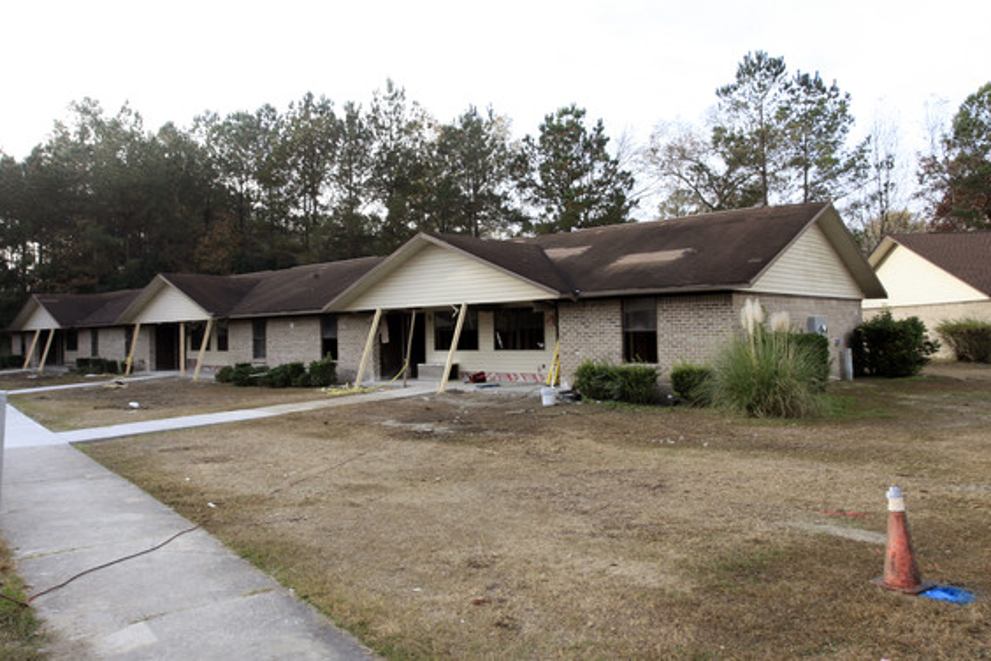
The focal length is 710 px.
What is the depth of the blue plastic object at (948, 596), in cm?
423.8
